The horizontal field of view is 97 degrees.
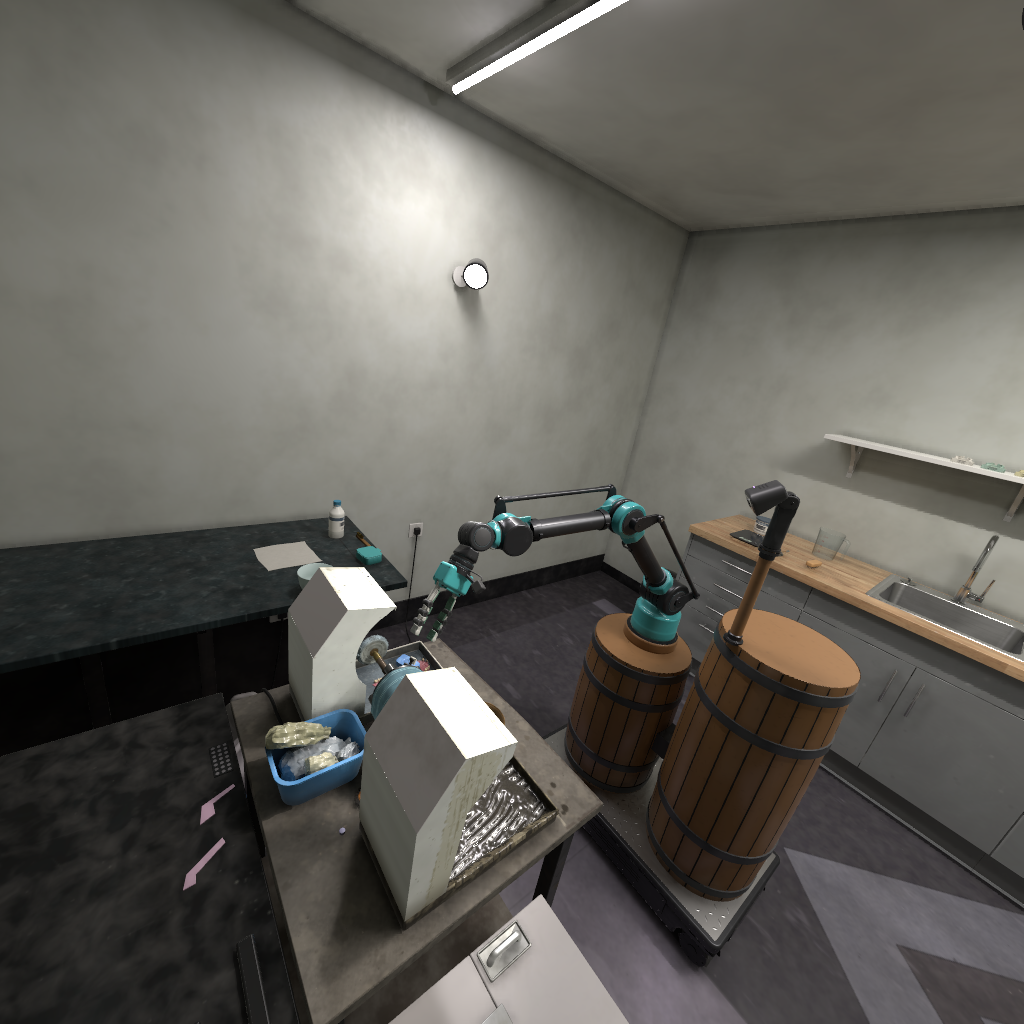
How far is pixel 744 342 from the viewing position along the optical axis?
2824mm

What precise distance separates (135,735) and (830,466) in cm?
313.7

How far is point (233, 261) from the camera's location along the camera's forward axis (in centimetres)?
162.4

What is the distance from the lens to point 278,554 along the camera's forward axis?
1796 millimetres

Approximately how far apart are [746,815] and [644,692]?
41.8 centimetres

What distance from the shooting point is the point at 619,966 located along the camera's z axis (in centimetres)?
135.2

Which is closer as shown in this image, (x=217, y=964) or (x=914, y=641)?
(x=217, y=964)

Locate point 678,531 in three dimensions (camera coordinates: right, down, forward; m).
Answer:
(1.228, 0.144, 3.299)

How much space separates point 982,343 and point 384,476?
2.873m

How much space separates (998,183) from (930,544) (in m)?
1.544

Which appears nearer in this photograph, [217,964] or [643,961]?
[217,964]

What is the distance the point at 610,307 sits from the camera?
284.2 centimetres

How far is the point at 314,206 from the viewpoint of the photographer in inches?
67.35

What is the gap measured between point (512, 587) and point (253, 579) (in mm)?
1922

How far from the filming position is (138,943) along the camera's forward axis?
2.196 feet

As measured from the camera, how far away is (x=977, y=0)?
1.036 metres

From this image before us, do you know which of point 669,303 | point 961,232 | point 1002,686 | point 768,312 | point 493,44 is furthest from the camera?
point 669,303

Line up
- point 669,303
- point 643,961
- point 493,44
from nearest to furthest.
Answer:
point 643,961 → point 493,44 → point 669,303

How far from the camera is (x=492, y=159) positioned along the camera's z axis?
205.3 centimetres

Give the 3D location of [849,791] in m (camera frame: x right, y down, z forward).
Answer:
(1.595, 1.321, 2.115)

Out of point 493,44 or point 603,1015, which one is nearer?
point 603,1015

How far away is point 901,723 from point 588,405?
2297 millimetres

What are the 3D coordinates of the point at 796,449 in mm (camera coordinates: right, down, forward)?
(1688, -371, 2654)
